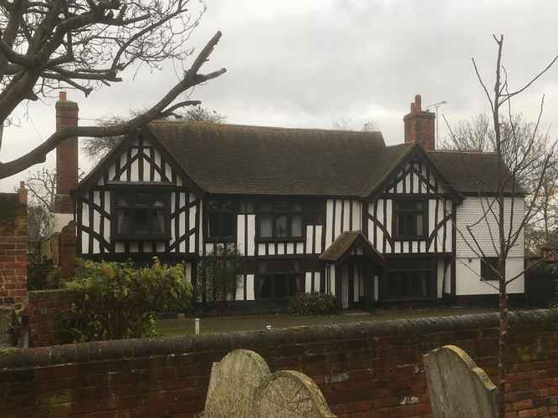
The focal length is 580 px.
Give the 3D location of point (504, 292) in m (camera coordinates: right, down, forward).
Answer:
(1.89, 0.70, 4.82)

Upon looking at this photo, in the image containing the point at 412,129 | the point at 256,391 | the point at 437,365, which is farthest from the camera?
the point at 412,129

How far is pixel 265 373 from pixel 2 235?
590 cm

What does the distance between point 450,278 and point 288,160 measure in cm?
891

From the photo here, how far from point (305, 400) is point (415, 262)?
2361 cm

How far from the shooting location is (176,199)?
22.0m

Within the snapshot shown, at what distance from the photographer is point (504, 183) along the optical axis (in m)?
4.64

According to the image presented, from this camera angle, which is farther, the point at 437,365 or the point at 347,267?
the point at 347,267

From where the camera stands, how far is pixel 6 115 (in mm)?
13245

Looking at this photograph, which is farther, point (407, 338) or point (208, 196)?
point (208, 196)

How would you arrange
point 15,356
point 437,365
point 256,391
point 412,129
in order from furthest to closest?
point 412,129 > point 15,356 > point 437,365 > point 256,391

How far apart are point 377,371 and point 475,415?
7.34ft

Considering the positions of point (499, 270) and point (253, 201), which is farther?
point (253, 201)

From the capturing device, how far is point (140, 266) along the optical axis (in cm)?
2156

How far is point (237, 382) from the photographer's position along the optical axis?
287cm

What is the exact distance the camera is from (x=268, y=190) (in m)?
23.5

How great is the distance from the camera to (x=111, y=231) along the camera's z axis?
69.3ft

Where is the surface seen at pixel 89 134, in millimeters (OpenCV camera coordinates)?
(-4405, -1738, 13528)

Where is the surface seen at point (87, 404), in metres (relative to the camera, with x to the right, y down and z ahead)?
(-1.41, 1.44, 4.29)

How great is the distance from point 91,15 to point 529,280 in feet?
72.9

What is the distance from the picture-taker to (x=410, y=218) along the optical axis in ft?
81.7

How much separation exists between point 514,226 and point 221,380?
26423mm

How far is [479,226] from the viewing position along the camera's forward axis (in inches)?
1020
